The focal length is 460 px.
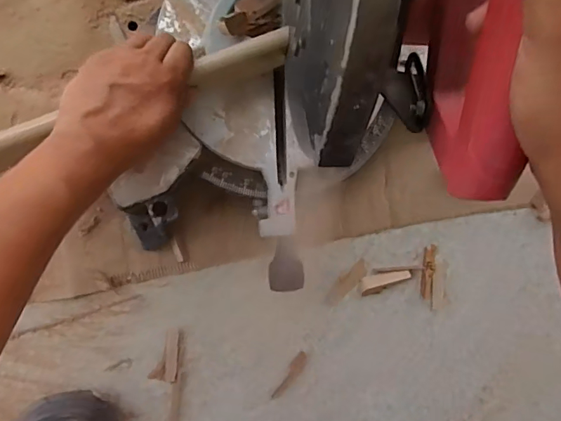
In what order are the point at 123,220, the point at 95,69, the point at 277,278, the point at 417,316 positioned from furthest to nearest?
the point at 417,316 > the point at 123,220 > the point at 277,278 > the point at 95,69

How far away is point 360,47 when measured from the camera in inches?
9.11

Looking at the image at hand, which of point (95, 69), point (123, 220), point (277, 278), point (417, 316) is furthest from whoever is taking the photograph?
point (417, 316)

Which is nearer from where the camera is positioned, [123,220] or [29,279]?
[29,279]

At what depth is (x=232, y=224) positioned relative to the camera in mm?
566

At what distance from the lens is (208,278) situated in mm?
565

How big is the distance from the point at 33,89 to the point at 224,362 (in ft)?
1.304

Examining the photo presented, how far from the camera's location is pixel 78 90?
1.233 ft

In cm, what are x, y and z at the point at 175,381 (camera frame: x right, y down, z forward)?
(-12.8, 20.8, 55.6)

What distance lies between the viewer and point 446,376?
61.8 cm

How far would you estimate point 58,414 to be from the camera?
0.490m

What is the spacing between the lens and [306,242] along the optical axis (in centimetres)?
58.5

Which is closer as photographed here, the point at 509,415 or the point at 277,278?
the point at 277,278

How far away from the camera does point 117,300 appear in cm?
54.6

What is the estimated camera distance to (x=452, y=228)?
2.030 feet

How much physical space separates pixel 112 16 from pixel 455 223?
20.02 inches

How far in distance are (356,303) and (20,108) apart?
0.472 m

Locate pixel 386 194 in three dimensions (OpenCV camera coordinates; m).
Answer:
(0.140, -0.020, 0.601)

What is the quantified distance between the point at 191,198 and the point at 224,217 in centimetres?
4.7

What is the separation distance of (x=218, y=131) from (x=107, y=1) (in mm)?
220

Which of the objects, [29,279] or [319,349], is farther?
[319,349]

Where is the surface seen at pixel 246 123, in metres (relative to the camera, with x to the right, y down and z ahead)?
(-0.037, -0.094, 0.495)

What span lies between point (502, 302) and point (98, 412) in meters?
0.530
